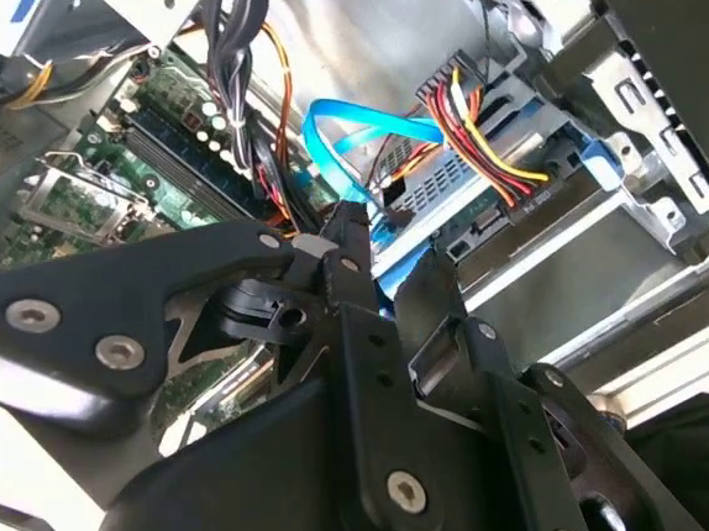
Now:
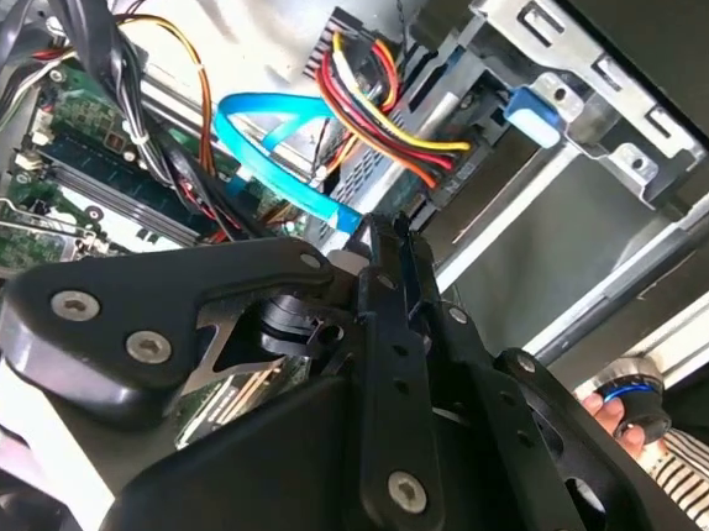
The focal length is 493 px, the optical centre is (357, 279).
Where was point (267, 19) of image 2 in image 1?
[352, 39]
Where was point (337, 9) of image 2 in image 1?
[460, 51]
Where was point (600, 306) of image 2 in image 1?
[621, 326]
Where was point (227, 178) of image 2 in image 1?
[299, 171]
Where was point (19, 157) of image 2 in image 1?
[102, 118]
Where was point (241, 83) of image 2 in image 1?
[317, 90]
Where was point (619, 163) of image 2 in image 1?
[657, 212]
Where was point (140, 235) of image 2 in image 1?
[189, 209]
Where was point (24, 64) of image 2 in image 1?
[132, 39]
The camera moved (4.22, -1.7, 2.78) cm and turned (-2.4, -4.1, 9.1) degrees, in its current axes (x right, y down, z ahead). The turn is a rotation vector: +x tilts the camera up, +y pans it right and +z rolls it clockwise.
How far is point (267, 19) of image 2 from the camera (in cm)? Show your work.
In image 1: (352, 39)
Lens distortion: small
Corrected for the turn = (352, 39) rotated by (2.4, 4.1, -9.1) degrees = (347, 14)
Shift in x = 347 - 267 = 80 px
Pixels from centre = 347 - 357 = -10 px
Depth = (focal length * move right - pixels from centre * move ahead) / shift = (493 * 4.22 - (-10) * 2.78) / 80 = (2080.46 - (-27.8)) / 80 = 2108.26 / 80 = 26.4 cm
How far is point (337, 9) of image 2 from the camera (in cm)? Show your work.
In image 1: (460, 51)
Lens distortion: small
Corrected for the turn = (460, 51) rotated by (2.4, 4.1, -9.1) degrees = (459, 5)
Shift in x = 459 - 337 = 122 px
Pixels from centre = 459 - 357 = 102 px
Depth = (focal length * move right - pixels from centre * move ahead) / shift = (493 * 4.22 - 102 * 2.78) / 122 = (2080.46 - 283.56) / 122 = 1796.9 / 122 = 14.7 cm
